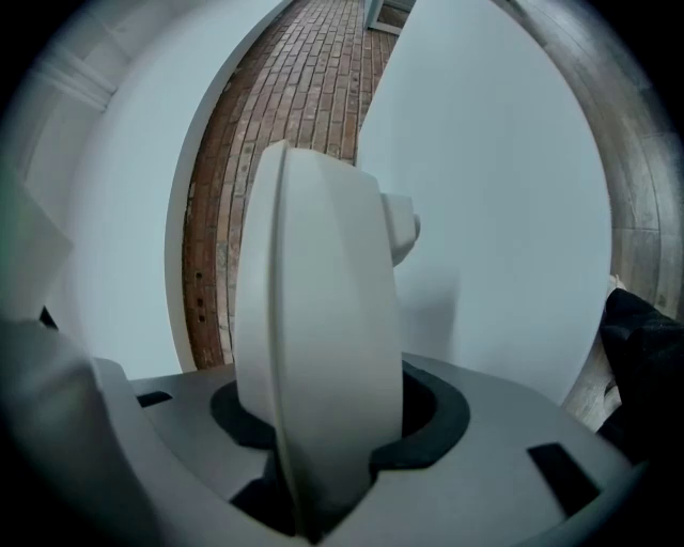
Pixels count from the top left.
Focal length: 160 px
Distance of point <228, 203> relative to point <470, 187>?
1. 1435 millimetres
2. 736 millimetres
2
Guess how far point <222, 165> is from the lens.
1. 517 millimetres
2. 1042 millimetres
1
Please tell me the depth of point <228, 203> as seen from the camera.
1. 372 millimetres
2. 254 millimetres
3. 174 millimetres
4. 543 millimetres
4
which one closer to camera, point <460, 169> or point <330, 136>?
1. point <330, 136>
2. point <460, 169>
2
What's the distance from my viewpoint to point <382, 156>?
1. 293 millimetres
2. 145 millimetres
1
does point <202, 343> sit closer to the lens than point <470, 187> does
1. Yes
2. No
2
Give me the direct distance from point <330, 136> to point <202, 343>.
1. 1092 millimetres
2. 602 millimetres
1
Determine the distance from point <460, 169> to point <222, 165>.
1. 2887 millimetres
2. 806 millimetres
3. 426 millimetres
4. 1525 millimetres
2
